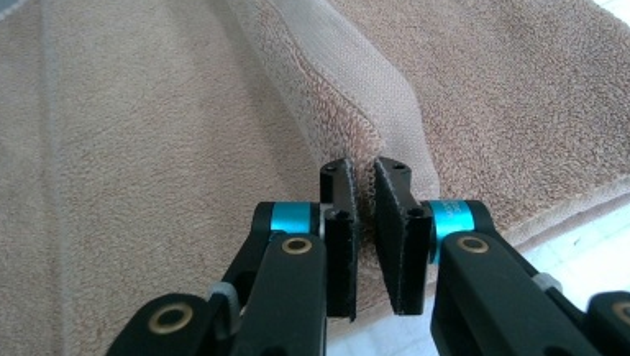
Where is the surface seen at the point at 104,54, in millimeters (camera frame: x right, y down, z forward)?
(-139, -81, 237)

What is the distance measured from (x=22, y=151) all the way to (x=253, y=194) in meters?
0.142

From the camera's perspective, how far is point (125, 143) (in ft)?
0.654

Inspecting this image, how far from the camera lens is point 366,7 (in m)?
0.227

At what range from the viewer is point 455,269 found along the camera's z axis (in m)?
0.064

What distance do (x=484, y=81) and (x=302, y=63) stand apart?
99 millimetres

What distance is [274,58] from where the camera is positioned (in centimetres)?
17.9

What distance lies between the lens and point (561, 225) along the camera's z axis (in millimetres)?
153

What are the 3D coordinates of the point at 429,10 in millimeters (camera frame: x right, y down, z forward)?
(72, -105, 220)

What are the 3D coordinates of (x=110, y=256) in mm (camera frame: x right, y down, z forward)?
(-95, 37, 168)

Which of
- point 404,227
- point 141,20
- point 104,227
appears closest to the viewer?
point 404,227

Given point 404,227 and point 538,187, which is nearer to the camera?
point 404,227

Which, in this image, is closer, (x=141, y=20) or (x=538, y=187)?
(x=538, y=187)

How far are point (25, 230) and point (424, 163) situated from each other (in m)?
0.198

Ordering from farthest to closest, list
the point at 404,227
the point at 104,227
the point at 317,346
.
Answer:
the point at 104,227 → the point at 404,227 → the point at 317,346

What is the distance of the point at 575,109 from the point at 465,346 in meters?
0.161

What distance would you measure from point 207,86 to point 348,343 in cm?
16.0

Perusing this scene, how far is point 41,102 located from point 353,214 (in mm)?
233

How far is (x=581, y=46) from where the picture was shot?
0.189 meters

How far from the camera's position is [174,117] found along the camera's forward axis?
8.05 inches

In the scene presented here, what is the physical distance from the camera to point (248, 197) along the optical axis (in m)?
0.174

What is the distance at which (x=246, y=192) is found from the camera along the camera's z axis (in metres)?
0.176

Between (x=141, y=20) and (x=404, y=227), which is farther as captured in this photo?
(x=141, y=20)
